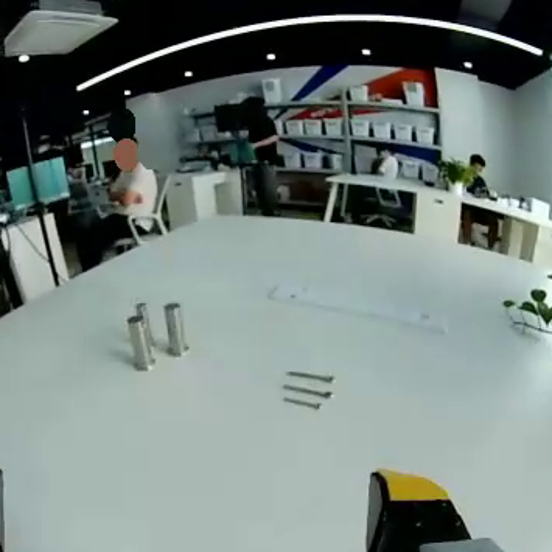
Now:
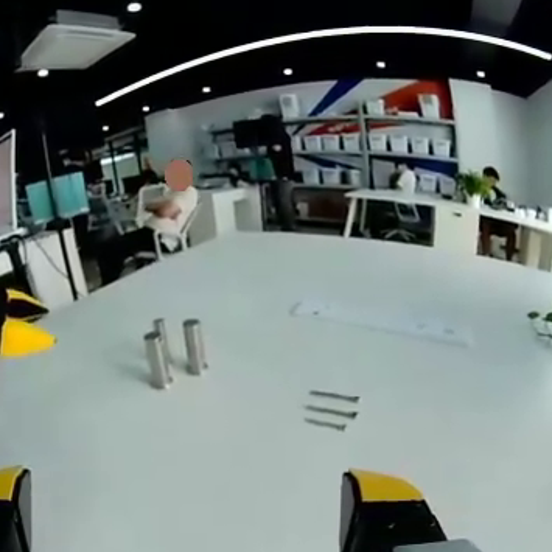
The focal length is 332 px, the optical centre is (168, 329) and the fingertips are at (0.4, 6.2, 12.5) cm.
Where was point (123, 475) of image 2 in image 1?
[109, 453]
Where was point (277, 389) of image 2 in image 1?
[256, 371]
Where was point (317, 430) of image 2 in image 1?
[294, 409]
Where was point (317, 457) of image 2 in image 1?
[297, 439]
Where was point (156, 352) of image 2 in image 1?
[138, 335]
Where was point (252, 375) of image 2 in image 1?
[232, 357]
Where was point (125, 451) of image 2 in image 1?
[110, 431]
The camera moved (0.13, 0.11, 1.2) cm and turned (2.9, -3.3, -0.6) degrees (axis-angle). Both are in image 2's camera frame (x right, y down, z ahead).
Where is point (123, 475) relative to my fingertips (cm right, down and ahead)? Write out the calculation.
Match in image 1: (109, 453)
Lens distortion: too large to triangulate
Estimated depth ≈ 26.4 cm
Right of the camera ≈ -3.9 cm
Down from the camera ≈ 12.5 cm
From the fingertips = (right, down, depth) - fingertips = (-3.9, 12.5, 26.4) - (0.4, 6.2, 12.5) = (-4.3, 6.3, 13.9) cm
Would the fingertips close on that exact spot? no
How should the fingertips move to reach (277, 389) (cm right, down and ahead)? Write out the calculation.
Match in image 1: (256, 371)
Lens distortion: small
Corrected for the turn = (256, 371) rotated by (-2.9, 3.3, 0.6) degrees = (277, 390)
Shift in y = 390 - 389 = 1 px, too small to triangulate
Estimated depth ≈ 33.8 cm
Right of the camera ≈ 11.6 cm
Down from the camera ≈ 6.4 cm
From the fingertips = (right, down, depth) - fingertips = (11.6, 6.4, 33.8) - (0.4, 6.2, 12.5) = (11.2, 0.2, 21.3) cm
Would the fingertips close on that exact spot? no
